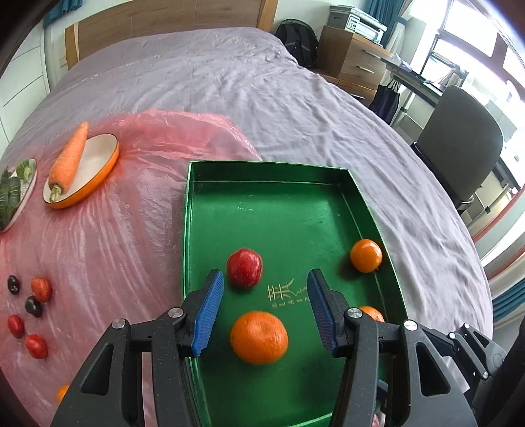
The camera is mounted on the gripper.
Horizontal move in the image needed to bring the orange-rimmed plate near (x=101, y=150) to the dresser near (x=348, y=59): right.
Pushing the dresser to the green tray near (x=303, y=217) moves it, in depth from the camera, closer
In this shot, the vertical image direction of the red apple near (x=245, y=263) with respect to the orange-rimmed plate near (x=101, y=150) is down.
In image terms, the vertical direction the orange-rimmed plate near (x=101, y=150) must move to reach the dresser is up.
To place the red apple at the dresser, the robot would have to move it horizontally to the right in the image.
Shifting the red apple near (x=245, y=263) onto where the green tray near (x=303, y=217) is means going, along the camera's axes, 65 mm to the right, 41 mm up and 79 mm forward.
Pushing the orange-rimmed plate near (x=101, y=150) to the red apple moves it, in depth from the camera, closer
